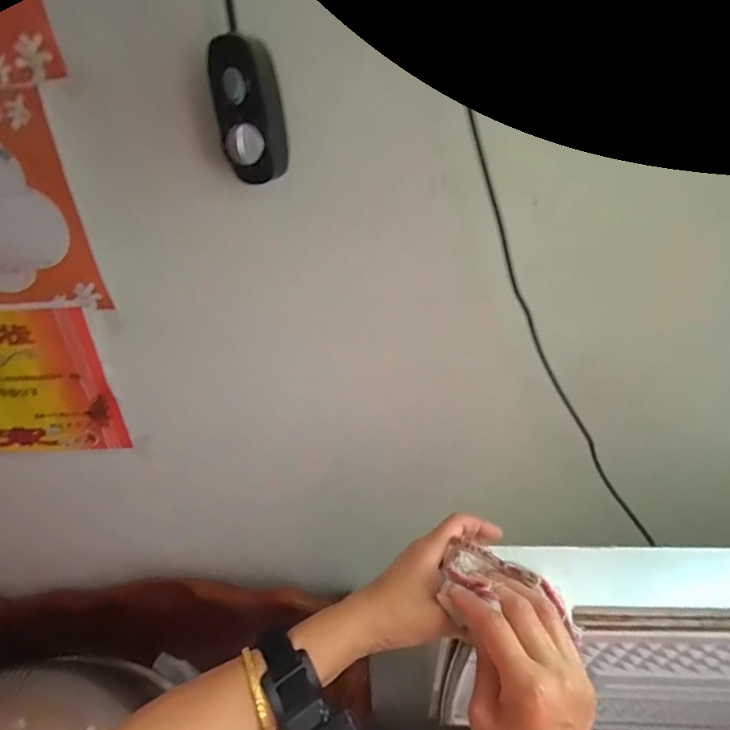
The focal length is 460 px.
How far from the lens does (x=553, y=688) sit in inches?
11.20

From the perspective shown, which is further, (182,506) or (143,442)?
(182,506)

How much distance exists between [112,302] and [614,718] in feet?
2.651

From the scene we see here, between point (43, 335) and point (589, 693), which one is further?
point (43, 335)

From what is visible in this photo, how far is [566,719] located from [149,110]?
0.692 metres

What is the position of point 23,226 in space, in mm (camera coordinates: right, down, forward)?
(-333, -135, 448)

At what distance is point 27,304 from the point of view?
1.551ft

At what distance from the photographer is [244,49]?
1.129 feet

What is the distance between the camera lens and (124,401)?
548 mm

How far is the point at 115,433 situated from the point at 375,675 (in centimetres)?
64.4

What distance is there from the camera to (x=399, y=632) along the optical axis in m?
0.350

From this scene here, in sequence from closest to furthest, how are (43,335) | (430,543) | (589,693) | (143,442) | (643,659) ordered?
(589,693)
(430,543)
(643,659)
(43,335)
(143,442)

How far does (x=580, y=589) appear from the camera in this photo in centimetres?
36.8

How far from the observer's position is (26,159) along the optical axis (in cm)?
43.2

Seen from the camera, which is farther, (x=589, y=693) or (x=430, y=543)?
(x=430, y=543)

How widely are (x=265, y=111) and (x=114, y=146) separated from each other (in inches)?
9.20

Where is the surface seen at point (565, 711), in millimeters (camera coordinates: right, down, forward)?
(124, 214, 285)

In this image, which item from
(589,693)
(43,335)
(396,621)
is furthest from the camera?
(43,335)

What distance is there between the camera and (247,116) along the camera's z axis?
36.1 centimetres

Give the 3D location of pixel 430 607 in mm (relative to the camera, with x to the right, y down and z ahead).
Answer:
(51, 189, 358)

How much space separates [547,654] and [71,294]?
0.526m

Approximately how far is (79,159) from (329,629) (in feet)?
1.583

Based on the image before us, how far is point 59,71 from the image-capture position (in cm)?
39.8
